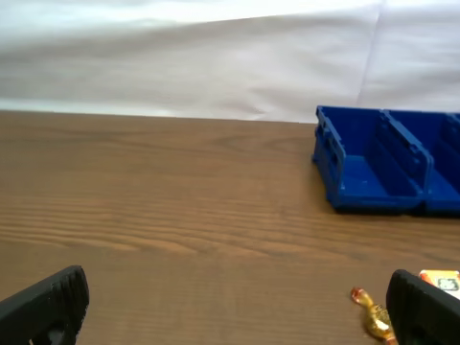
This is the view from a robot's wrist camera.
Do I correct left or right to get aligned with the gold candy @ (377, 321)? right
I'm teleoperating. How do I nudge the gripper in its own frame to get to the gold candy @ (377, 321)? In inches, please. right: 4.4 in, down: 5.7 in and forward: 4.2 in
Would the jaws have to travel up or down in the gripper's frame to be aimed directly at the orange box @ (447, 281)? down
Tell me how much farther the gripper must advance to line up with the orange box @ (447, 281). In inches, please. 5.8 in
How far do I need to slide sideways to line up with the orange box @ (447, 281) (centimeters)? right: 18.6 cm
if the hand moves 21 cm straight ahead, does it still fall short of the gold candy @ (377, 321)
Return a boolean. false
